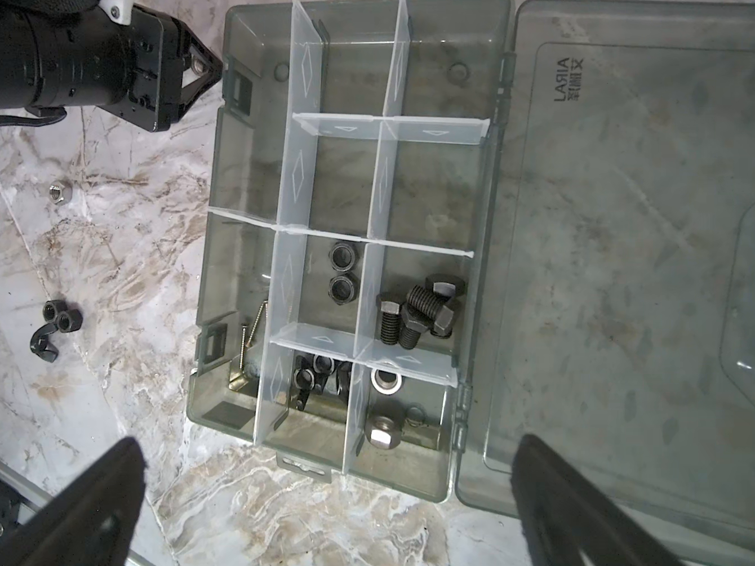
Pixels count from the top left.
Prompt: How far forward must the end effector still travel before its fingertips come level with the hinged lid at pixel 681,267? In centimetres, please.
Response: For the fingertips to be even with the hinged lid at pixel 681,267, the arm must advance 14 cm.

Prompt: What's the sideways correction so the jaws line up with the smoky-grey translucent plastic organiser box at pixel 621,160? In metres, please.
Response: In the left-right direction, the smoky-grey translucent plastic organiser box at pixel 621,160 is displaced from the claw by 0.19 m to the right.

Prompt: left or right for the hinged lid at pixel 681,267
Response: To bring the tool in line with the hinged lid at pixel 681,267, nudge it right.

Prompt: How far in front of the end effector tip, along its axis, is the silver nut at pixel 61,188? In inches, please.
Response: The approach depth from the fingertips to the silver nut at pixel 61,188 is about 13 in.

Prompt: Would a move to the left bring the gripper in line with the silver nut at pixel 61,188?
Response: yes

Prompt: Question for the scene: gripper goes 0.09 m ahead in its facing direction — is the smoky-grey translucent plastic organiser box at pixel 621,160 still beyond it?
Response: yes

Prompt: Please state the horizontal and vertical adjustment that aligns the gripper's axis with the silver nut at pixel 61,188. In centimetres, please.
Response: To center the silver nut at pixel 61,188 on the tool axis, the gripper moves 28 cm to the left and 4 cm down.

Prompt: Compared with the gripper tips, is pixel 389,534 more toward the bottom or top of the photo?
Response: Pixel 389,534 is closer to the bottom edge than the gripper tips.

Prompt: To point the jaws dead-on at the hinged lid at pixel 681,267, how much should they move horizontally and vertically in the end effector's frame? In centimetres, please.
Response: To line the gripper up with the hinged lid at pixel 681,267 in its own frame, it should move 22 cm to the right and 3 cm down.

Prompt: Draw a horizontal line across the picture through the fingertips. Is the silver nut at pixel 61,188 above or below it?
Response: The silver nut at pixel 61,188 appears above the fingertips in the picture.

